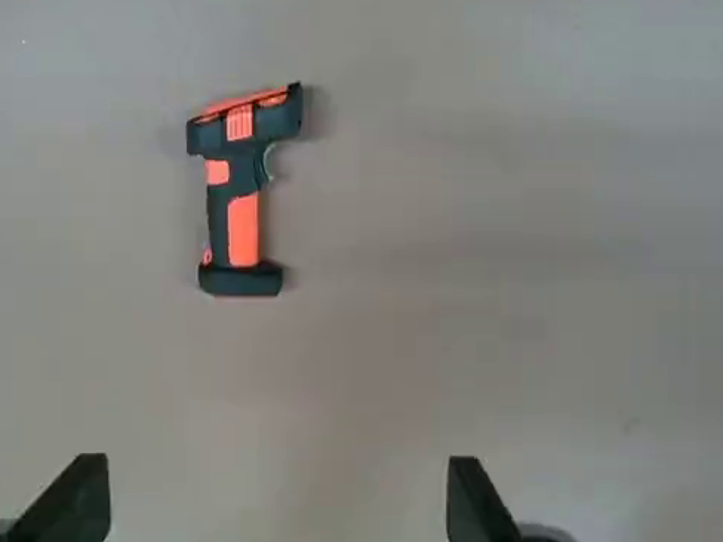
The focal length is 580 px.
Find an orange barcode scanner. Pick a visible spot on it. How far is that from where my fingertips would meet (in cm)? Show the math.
Where the fingertips would meet: pixel (281, 464), depth ≈ 15.6 cm
Orange barcode scanner: pixel (236, 132), depth ≈ 47.9 cm
Ahead = object depth − fingertip depth = 47.9 − 15.6 = 32.3 cm
Right of the fingertips ≈ -5.5 cm
Down from the fingertips ≈ -17.2 cm
Straight-line distance = √(ahead² + right² + down²) = √(32.3² + (-5.5)² + (-17.2)²) = 37.0 cm
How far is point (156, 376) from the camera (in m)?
0.589
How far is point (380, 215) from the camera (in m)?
0.532
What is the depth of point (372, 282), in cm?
55.3
